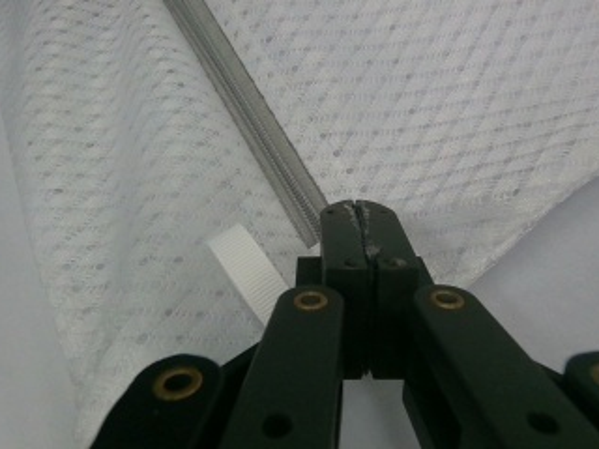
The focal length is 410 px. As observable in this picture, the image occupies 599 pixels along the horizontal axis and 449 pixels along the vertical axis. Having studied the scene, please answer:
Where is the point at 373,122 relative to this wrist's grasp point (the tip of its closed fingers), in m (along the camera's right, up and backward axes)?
(0.004, 0.036, -0.004)

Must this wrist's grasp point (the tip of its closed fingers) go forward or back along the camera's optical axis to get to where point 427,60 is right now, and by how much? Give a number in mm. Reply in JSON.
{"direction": "forward", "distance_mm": 21}

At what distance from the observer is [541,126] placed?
117 mm

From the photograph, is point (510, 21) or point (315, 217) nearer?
point (315, 217)

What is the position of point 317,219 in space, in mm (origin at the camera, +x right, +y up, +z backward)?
(5, 1, -102)

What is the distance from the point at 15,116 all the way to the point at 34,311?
72 millimetres

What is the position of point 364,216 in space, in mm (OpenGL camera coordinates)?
(15, 2, -90)

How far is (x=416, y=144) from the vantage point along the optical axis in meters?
0.109

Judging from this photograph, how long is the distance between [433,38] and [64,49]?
0.137 m

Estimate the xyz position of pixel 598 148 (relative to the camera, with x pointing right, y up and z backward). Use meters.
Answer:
(0.076, 0.019, -0.098)

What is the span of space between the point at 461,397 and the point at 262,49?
134 millimetres

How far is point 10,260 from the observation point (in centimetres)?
13.8

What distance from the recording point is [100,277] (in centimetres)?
10.1

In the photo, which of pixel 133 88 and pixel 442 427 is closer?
pixel 442 427

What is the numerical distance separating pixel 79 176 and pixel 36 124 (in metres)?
0.034

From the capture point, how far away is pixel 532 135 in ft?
0.374

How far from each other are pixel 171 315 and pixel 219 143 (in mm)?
53

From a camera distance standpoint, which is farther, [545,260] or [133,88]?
[133,88]

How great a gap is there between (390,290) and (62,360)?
98 millimetres

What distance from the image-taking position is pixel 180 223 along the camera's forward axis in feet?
0.334

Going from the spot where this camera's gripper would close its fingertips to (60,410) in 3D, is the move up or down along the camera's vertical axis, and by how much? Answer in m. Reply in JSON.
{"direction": "down", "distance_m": 0.043}

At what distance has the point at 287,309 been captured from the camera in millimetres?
67

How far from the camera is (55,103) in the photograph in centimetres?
15.1

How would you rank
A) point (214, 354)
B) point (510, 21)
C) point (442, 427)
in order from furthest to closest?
point (510, 21), point (214, 354), point (442, 427)

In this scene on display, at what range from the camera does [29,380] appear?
0.118 meters

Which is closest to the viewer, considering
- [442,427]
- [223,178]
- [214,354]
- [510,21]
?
[442,427]

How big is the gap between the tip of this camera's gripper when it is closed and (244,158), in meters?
0.041
